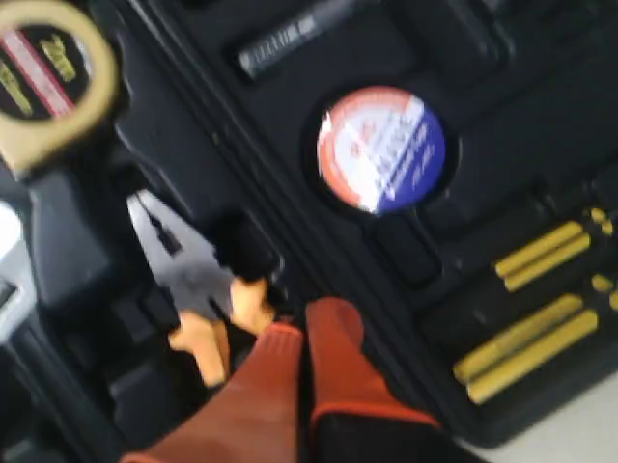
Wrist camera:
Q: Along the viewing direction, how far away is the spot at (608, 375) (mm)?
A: 207 mm.
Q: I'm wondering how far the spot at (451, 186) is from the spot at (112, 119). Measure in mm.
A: 137 mm.
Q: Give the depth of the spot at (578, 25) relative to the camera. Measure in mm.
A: 204 mm.
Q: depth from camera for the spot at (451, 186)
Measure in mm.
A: 198 mm.
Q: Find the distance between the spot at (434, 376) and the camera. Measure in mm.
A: 198 mm.
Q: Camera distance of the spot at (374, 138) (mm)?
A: 189 mm.
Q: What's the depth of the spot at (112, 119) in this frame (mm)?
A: 181 mm.
